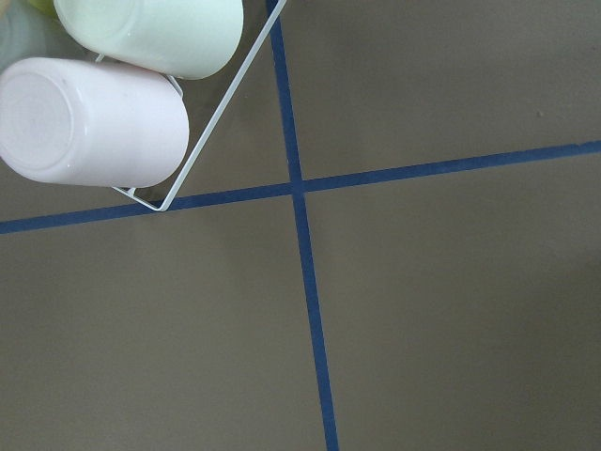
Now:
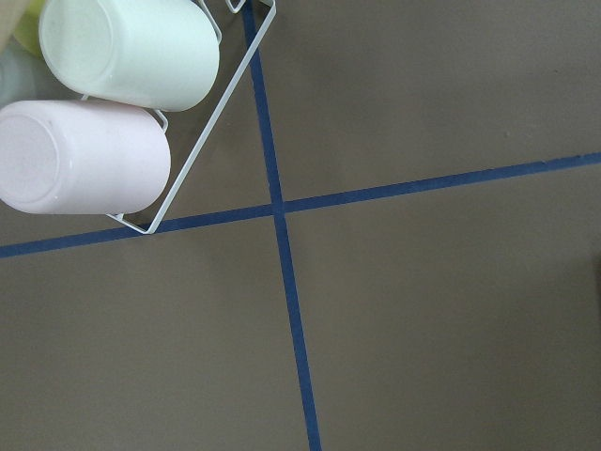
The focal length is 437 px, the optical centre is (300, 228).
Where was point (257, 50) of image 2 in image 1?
[278, 18]
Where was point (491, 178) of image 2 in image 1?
[522, 160]
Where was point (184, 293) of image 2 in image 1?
[197, 274]
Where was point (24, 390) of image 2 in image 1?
[29, 371]
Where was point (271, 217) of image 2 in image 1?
[290, 196]
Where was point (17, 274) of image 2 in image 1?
[22, 251]
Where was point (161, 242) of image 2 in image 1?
[174, 221]
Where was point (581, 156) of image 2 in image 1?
out of view
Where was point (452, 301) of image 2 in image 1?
[476, 288]
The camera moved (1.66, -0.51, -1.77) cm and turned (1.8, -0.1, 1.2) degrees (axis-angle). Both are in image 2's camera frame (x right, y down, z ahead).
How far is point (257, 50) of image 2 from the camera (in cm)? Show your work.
In image 1: (278, 18)
Lens distortion: small
Corrected for the turn = (278, 18) rotated by (-1.8, 0.1, -1.2) degrees = (275, 35)
Parallax in x = 275 - 257 = 18 px
Pixels from centre = 275 - 300 = -25 px
Depth = (focal length * move right - pixels from centre * move ahead) / parallax = (437 * 1.66 - (-25) * (-1.77)) / 18 = (725.42 - 44.25) / 18 = 681.17 / 18 = 37.8 cm
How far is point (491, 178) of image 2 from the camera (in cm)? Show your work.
In image 1: (522, 160)
Lens distortion: small
Corrected for the turn = (522, 160) rotated by (-1.8, 0.1, -1.2) degrees = (521, 169)
Parallax in x = 521 - 491 = 30 px
Pixels from centre = 521 - 300 = 221 px
Depth = (focal length * move right - pixels from centre * move ahead) / parallax = (437 * 1.66 - 221 * (-1.77)) / 30 = (725.42 - (-391.17)) / 30 = 1116.59 / 30 = 37.2 cm
